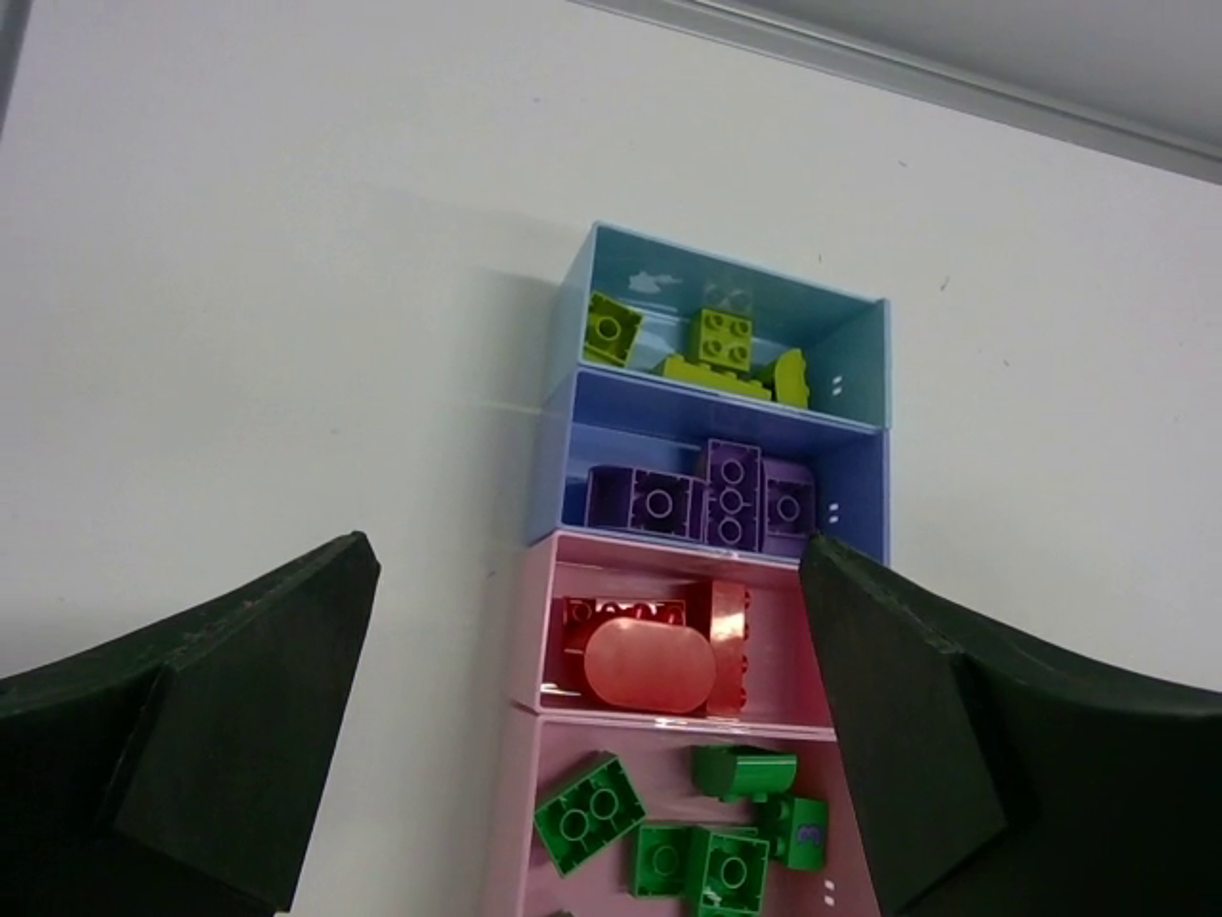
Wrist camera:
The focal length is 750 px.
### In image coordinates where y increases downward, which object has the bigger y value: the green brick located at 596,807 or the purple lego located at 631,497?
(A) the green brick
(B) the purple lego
(A) the green brick

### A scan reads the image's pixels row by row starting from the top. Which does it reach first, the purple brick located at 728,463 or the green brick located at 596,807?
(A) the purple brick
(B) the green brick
(A) the purple brick

